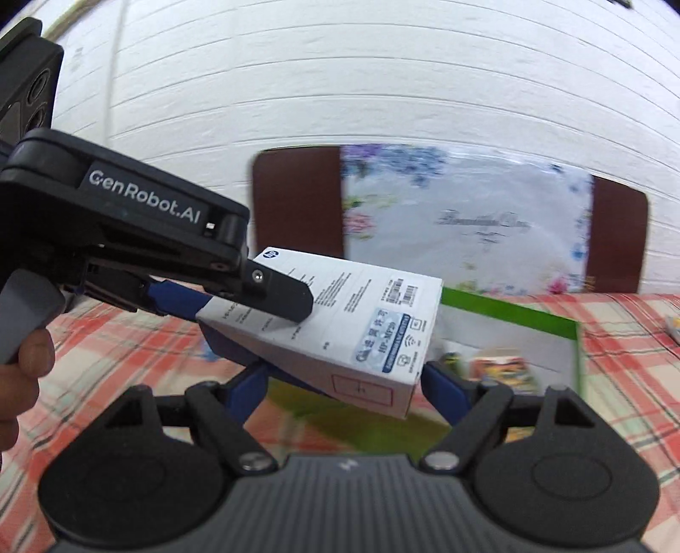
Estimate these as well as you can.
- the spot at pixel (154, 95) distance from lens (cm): 46.5
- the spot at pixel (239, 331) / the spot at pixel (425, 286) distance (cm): 9.1
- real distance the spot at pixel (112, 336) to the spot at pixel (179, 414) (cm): 43.6
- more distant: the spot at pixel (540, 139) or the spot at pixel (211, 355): spot at pixel (540, 139)
